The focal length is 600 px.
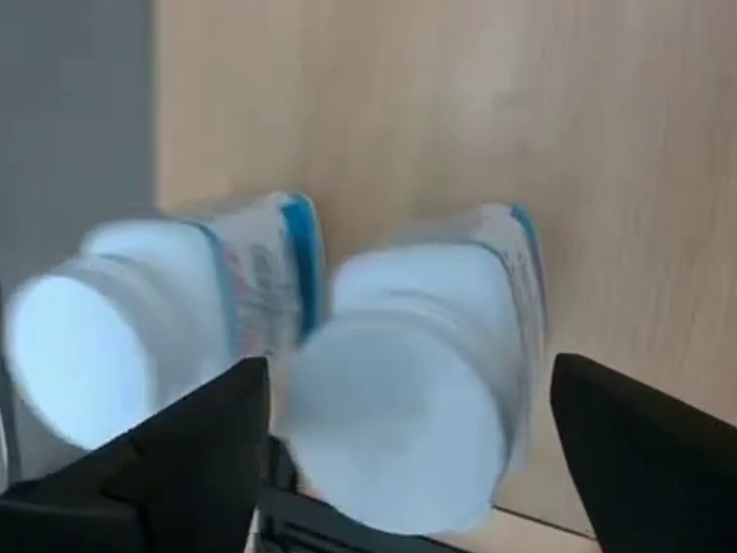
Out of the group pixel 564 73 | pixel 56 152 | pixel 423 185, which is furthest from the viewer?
pixel 56 152

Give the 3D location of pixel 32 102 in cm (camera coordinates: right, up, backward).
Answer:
(-65.9, 34.1, -115.2)

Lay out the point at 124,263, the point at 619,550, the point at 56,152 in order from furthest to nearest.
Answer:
the point at 56,152 → the point at 124,263 → the point at 619,550

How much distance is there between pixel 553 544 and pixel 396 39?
0.977 ft

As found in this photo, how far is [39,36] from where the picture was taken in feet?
3.618

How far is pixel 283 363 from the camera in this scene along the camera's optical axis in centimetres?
16.3

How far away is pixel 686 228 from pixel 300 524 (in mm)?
322

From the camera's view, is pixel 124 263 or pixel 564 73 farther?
pixel 564 73

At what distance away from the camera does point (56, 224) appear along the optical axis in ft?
3.988

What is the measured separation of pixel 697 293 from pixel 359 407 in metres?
0.104

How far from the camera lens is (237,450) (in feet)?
0.280

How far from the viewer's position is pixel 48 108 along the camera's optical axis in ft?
3.741

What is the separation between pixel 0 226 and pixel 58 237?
0.167 metres

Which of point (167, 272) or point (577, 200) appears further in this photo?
point (577, 200)

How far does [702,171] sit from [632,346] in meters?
0.049

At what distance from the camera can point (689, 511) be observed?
2.70 inches

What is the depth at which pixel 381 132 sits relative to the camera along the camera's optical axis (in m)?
0.173

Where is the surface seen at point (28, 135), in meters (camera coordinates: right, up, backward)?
(-0.683, 0.282, -1.179)

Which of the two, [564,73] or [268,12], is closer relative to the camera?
[564,73]

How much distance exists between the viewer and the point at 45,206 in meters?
1.214

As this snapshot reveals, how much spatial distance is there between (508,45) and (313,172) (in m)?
0.067

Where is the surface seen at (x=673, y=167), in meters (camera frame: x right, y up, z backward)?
(0.075, 0.027, -0.148)

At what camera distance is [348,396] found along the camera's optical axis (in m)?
0.097
